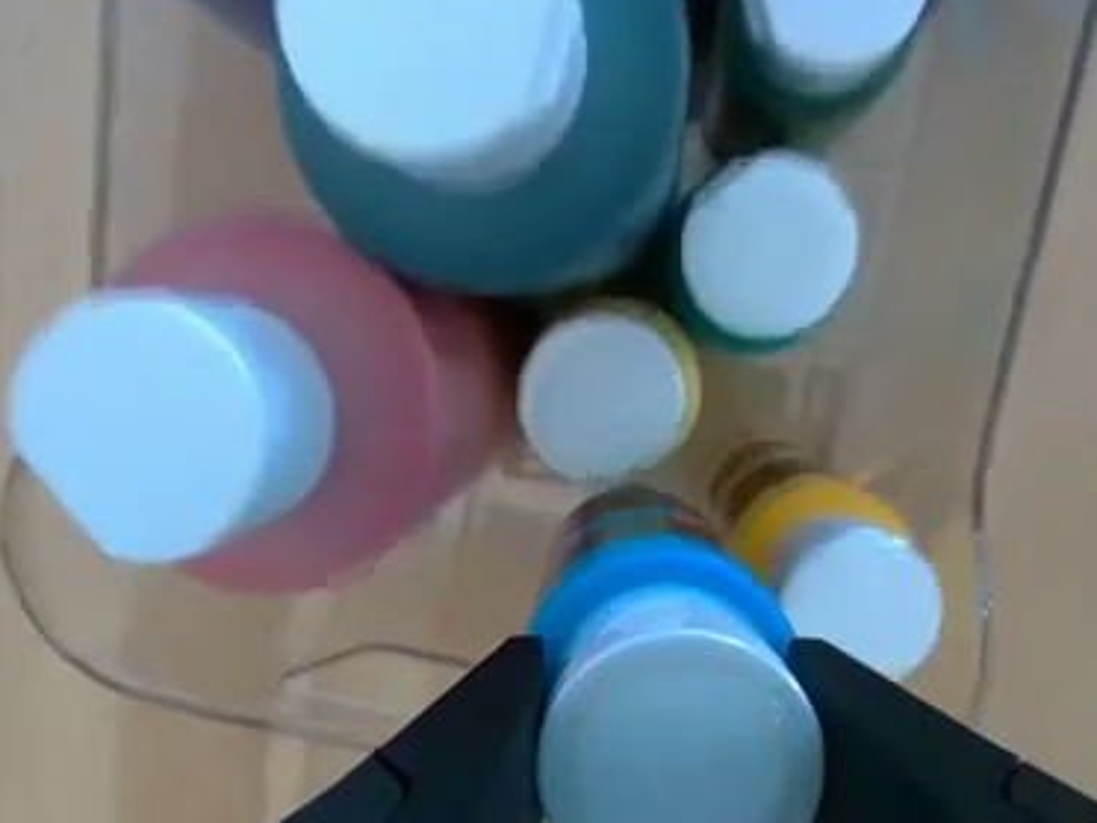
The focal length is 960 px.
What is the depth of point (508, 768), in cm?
7.6
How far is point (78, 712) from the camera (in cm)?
28.8
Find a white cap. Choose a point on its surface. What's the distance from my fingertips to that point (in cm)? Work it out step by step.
Where the fingertips would meet: pixel (660, 680), depth ≈ 11.0 cm
White cap: pixel (172, 402), depth ≈ 9.5 cm
Forward = object depth − fingertip depth = 9.5 − 11.0 = -1.5 cm
Right of the fingertips ≈ -5.0 cm
Down from the fingertips ≈ -3.0 cm
Total distance = √(forward² + right² + down²) = √((-1.5)² + (-5.0)² + (-3.0)²) = 6.0 cm
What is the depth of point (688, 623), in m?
0.09
